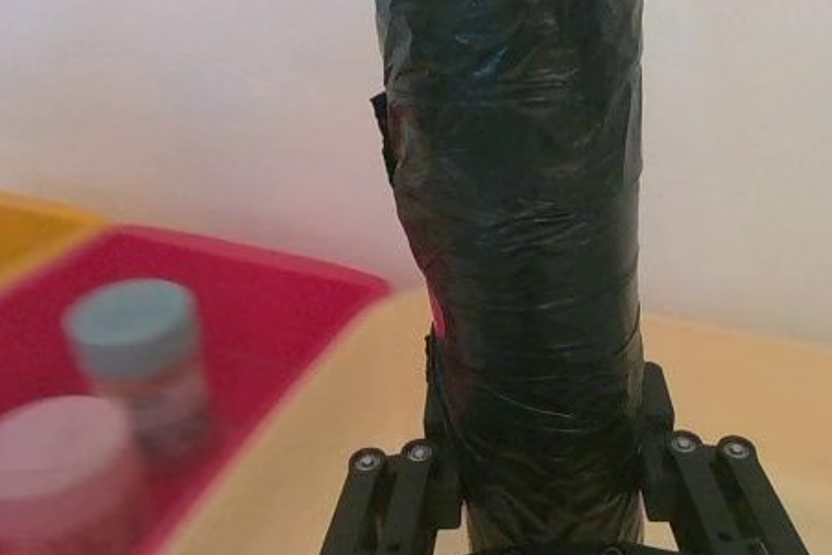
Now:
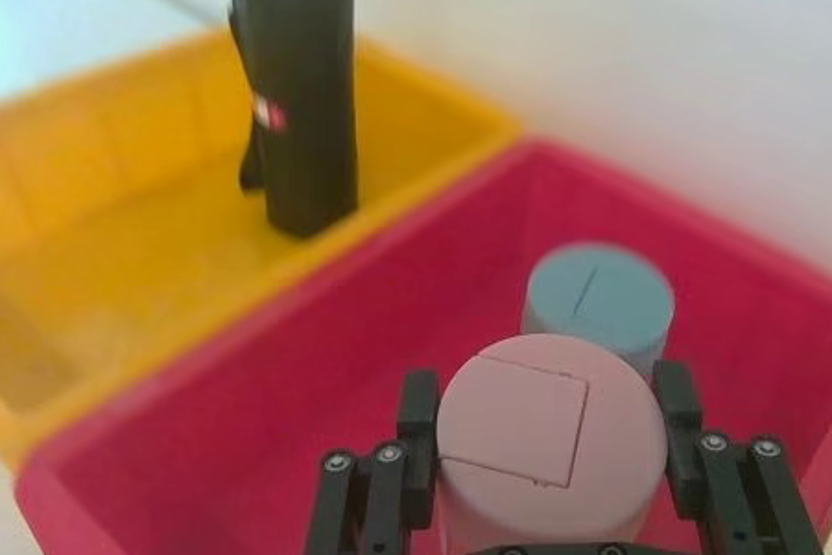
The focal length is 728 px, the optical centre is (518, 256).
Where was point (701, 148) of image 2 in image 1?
[254, 205]
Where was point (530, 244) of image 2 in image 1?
hidden
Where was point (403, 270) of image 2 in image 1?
out of view
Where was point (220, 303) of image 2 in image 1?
out of view
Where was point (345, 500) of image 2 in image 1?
on the gripper
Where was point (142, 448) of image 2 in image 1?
out of view
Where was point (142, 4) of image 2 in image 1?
out of view
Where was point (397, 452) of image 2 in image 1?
on the gripper
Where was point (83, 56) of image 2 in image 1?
out of view
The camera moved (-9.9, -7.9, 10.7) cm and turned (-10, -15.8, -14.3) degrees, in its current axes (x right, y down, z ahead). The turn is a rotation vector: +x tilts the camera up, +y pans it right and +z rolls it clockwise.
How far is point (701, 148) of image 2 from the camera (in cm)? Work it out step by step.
Match in image 1: (254, 205)
Lens distortion: small
Without the rotation = (254, 205) rotated by (10, 15.8, 14.3) degrees = (494, 43)
Parallax in x = 494 - 701 = -207 px
Pixels from centre = 494 - 518 = -24 px
Depth = (focal length * move right - pixels from centre * move ahead) / parallax = (728 * (-9.9) - (-24) * 10.7) / (-207) = (-7207.2 - (-256.8)) / (-207) = -6950.4 / (-207) = 33.6 cm
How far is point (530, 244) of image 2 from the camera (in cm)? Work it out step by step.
Match in image 1: hidden, so can't triangulate
Estimated depth ~ 35.0 cm
